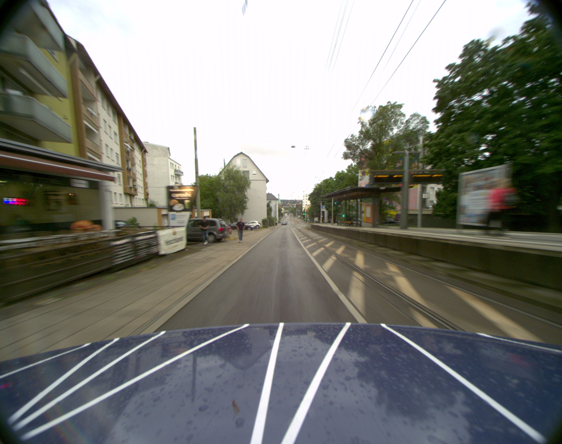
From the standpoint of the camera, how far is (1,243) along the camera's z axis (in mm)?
5592

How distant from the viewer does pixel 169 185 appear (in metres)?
55.1

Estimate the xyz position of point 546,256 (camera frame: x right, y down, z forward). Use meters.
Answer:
(8.09, 0.99, 6.04)

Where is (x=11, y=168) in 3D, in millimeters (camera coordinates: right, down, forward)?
(-6705, -1370, 4883)

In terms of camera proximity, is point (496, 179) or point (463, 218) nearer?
point (463, 218)

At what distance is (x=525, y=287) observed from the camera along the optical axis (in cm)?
411

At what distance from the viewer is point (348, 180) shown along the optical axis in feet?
201

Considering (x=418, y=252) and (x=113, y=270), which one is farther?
(x=418, y=252)

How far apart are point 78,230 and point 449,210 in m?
27.3

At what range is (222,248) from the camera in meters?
11.8

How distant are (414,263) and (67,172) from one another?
1287 cm

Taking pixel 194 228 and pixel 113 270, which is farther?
pixel 194 228

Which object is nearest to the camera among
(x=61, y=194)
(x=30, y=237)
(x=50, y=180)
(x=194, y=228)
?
(x=30, y=237)

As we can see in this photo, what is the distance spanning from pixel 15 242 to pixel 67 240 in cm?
151

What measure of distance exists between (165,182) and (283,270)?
58634mm

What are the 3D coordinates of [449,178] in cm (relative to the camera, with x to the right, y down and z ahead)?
(1396, -377, 1643)

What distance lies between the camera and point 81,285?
179 inches

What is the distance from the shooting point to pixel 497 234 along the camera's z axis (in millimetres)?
5043

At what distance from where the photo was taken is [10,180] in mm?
5782

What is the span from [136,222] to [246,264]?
1324cm

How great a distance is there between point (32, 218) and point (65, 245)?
5.46 meters

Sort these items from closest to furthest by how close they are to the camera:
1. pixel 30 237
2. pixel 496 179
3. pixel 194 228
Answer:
pixel 30 237, pixel 194 228, pixel 496 179

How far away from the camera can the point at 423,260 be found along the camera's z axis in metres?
7.14
